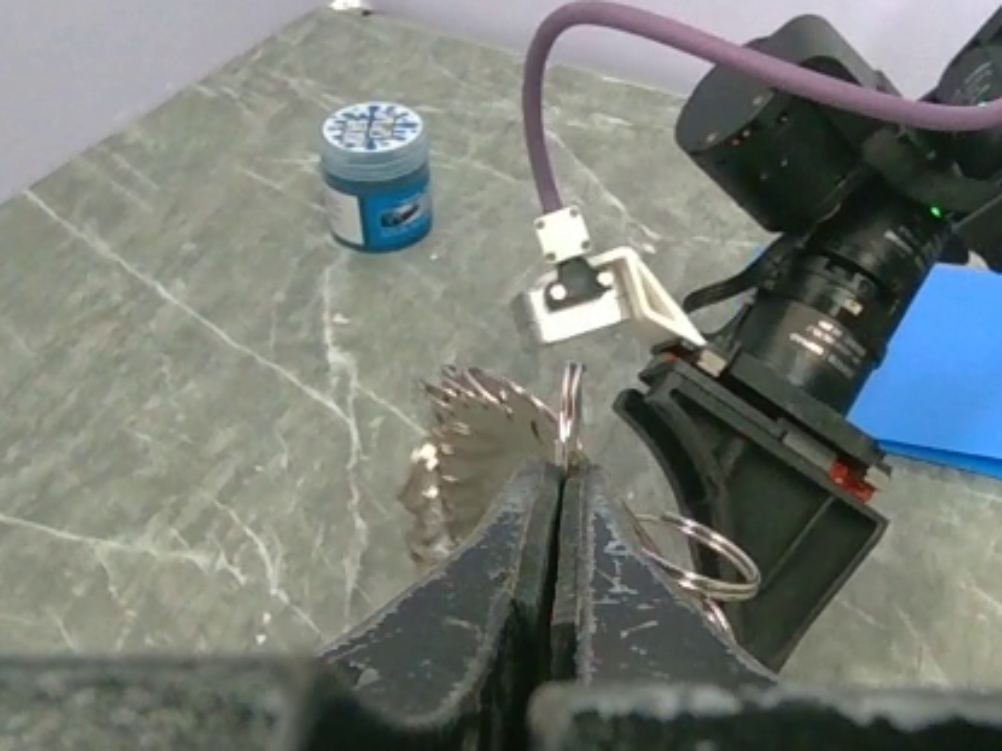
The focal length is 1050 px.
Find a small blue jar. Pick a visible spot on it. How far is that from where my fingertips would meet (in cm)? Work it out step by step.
Where the fingertips would meet: at (567, 479), depth ≈ 14.9 cm
Small blue jar: at (375, 138), depth ≈ 60.9 cm
Forward = object depth - fingertip depth = 60.9 - 14.9 = 46.0 cm
Right of the fingertips ≈ -13.1 cm
Down from the fingertips ≈ -14.5 cm
Total distance = √(forward² + right² + down²) = √(46.0² + (-13.1)² + (-14.5)²) = 50.0 cm
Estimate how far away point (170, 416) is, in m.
0.532
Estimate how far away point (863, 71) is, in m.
0.377
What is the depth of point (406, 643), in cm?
8.3
